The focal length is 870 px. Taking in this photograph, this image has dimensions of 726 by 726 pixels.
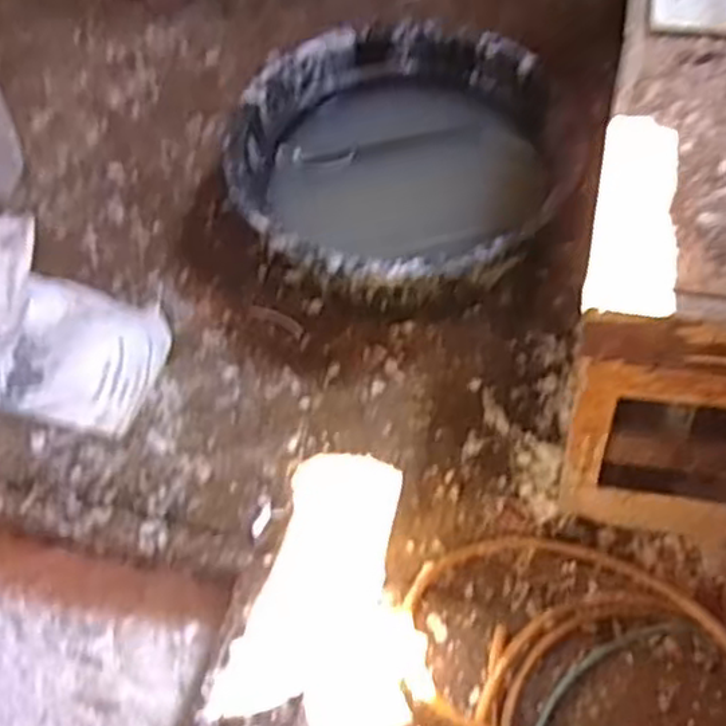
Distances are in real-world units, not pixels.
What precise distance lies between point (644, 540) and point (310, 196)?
40.59 inches

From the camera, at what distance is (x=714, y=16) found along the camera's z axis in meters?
1.256

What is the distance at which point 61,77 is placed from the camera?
7.904 ft

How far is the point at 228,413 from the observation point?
1745 mm

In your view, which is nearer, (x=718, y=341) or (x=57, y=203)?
(x=718, y=341)

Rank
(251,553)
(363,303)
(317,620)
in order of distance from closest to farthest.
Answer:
1. (251,553)
2. (317,620)
3. (363,303)

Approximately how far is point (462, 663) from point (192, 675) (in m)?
0.440

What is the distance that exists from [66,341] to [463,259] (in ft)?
2.478

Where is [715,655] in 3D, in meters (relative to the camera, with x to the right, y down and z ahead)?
(0.592, 0.490, 1.373)

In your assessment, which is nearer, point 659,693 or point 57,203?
point 659,693

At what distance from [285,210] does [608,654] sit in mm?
1155

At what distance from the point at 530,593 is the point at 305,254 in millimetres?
733

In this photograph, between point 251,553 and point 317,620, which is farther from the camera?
point 317,620

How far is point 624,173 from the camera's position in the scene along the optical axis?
1.125m

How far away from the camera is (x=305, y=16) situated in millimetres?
2511

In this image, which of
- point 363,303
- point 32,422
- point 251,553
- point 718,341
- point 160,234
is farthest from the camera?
point 160,234

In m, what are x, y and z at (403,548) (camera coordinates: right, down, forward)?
(0.076, 0.336, 1.551)

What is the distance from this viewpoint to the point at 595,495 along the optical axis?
1.444 meters

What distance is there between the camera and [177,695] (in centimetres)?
122.5

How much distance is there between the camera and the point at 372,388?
5.749 feet

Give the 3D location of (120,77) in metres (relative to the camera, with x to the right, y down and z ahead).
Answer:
(-0.611, -0.725, 2.378)

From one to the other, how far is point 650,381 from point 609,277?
174 mm

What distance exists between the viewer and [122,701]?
4.092ft
